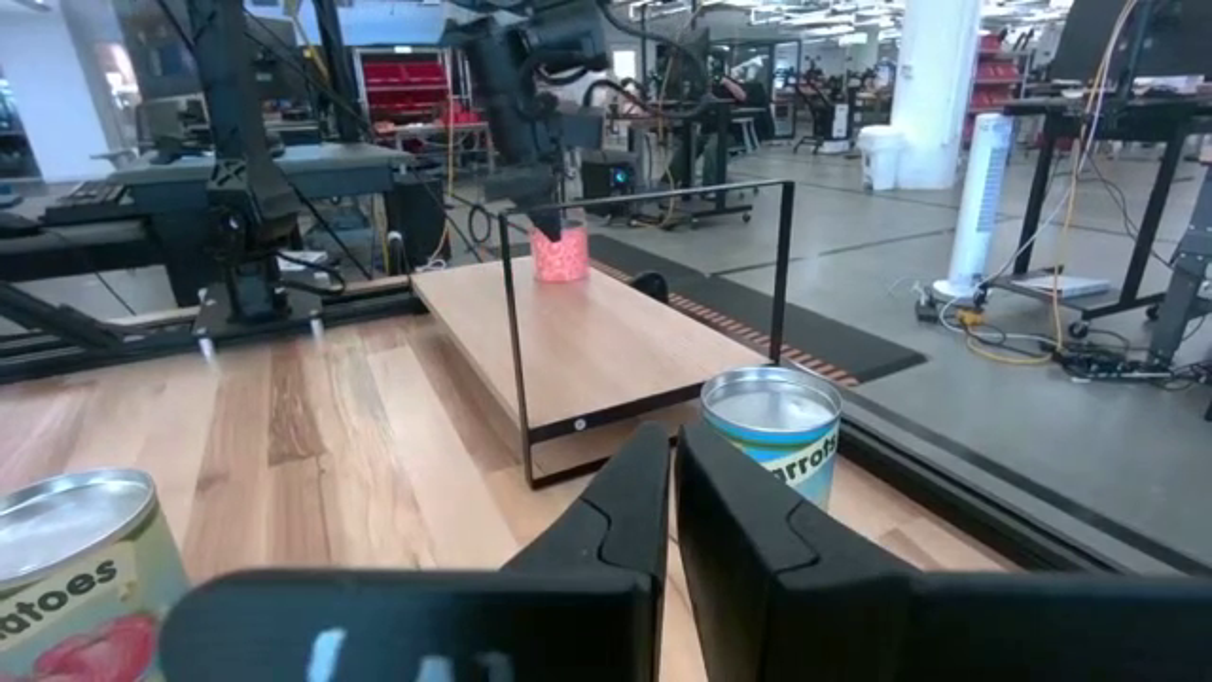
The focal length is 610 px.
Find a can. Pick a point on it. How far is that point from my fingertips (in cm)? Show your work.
Where the fingertips would meet: pixel (671, 448), depth: about 10.9 cm
Can: pixel (771, 406), depth: about 30.0 cm
Forward = object depth - fingertip depth = 30.0 - 10.9 = 19.1 cm
Right of the fingertips: about 6.8 cm
Down from the fingertips: about 1.2 cm
Total distance = sqrt(forward^2 + right^2 + down^2) = sqrt(19.1^2 + 6.8^2 + 1.2^2) = 20.3 cm
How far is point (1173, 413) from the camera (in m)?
2.138
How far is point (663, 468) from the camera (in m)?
0.083
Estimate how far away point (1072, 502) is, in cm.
172.3
